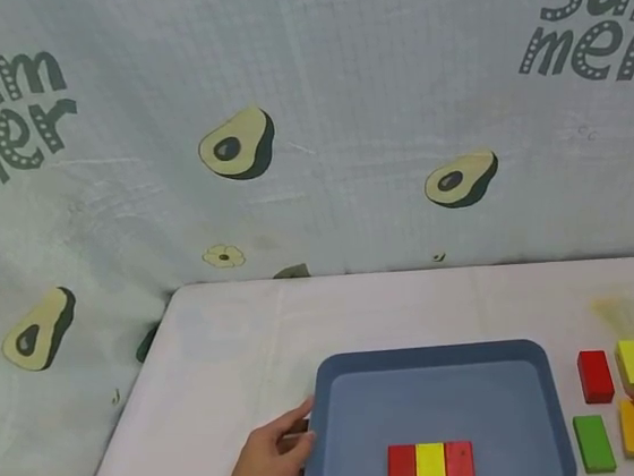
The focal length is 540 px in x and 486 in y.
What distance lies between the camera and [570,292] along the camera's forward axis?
0.69m

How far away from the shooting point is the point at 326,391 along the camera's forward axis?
65.9cm

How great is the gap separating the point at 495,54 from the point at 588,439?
18.06 inches

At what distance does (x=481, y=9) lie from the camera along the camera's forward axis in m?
0.50

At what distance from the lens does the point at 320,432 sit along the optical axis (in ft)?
2.04

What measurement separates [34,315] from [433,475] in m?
0.43

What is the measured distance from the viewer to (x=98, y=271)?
0.69 metres

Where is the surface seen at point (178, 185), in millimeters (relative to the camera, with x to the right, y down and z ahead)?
(-160, -71, 678)

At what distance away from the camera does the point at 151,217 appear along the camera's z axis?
719 mm

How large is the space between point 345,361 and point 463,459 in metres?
0.19

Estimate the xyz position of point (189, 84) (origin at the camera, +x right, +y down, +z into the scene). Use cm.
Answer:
(-12.6, -17.4, 57.2)

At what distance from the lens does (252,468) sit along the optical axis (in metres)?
0.53

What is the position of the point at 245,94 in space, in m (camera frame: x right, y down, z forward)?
(-0.073, -0.166, 0.581)

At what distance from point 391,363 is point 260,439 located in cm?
18.8

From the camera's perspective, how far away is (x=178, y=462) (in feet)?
2.08

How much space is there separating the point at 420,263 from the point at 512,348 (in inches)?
7.66

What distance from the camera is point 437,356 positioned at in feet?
2.18

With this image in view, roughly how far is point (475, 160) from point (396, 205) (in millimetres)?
121
